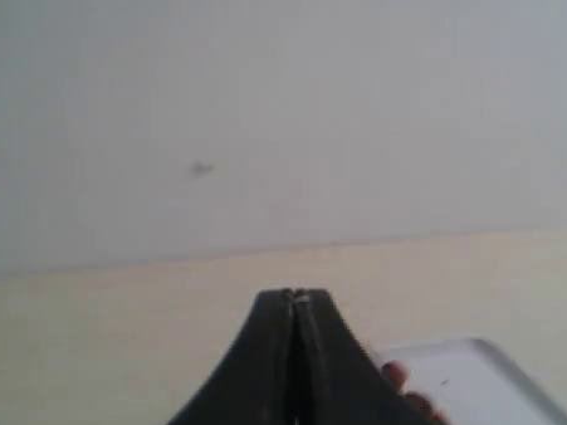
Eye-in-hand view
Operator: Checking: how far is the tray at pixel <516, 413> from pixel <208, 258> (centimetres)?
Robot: 37.5
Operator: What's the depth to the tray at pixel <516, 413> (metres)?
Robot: 0.532
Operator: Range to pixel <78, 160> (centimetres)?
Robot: 66.1
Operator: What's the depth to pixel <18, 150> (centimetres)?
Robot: 63.9
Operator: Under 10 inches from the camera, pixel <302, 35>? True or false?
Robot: False.
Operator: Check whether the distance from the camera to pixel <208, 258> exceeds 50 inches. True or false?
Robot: False.
